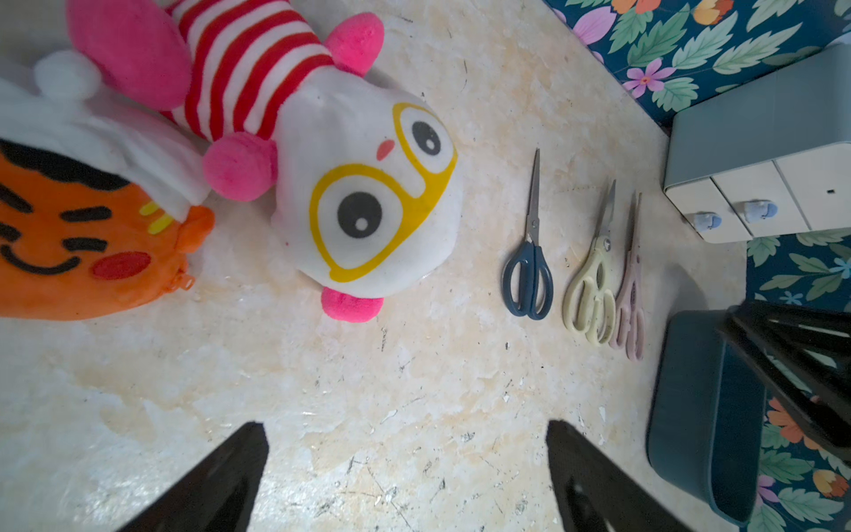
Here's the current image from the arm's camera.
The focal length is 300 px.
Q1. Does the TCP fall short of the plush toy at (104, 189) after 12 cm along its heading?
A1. no

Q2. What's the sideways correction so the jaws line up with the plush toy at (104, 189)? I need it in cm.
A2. 12.1 cm left

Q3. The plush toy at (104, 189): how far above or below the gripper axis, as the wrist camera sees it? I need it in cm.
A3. 6.1 cm up

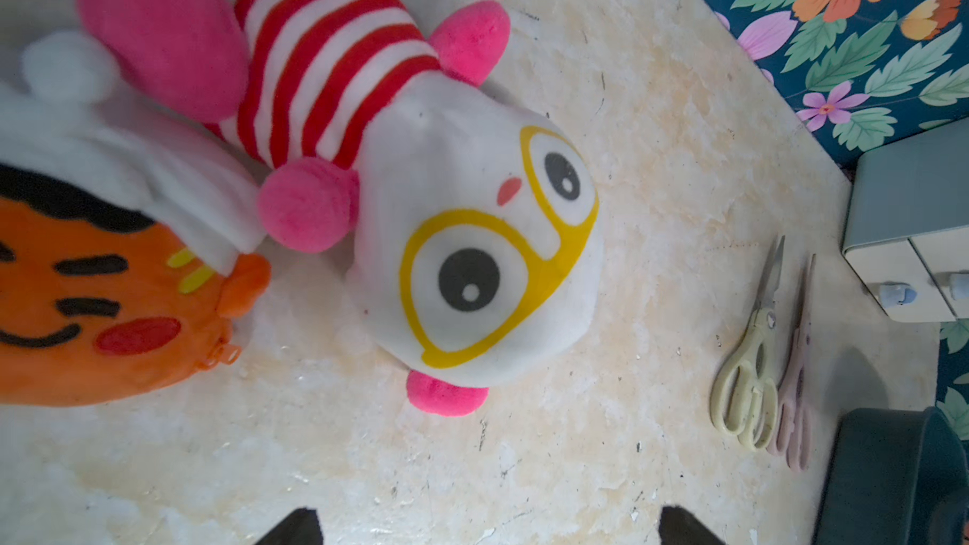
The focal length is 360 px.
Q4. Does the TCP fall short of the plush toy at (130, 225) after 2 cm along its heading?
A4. yes

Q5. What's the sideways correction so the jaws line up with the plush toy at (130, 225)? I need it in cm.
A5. 10.4 cm left

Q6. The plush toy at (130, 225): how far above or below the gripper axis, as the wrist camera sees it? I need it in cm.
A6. 6.5 cm up

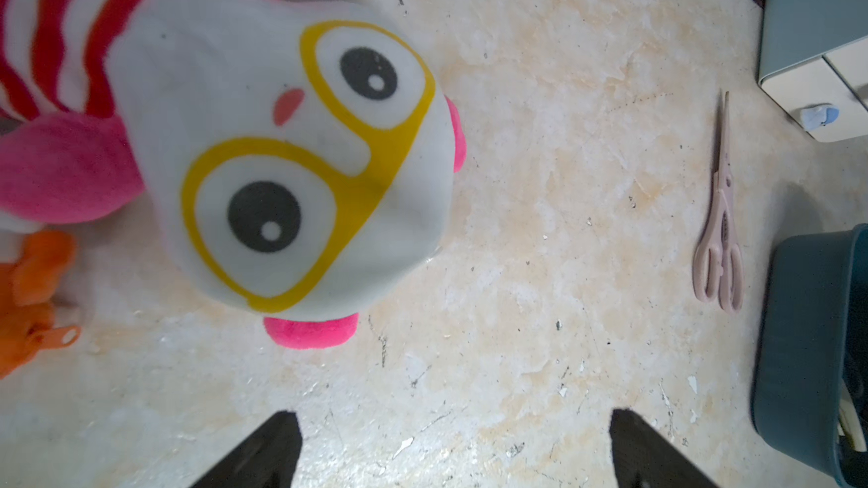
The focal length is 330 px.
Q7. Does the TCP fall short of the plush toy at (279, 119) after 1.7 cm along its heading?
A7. yes

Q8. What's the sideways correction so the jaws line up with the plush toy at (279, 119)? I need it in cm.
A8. 5.4 cm left

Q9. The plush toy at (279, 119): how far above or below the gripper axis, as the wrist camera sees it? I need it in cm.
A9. 7.3 cm up

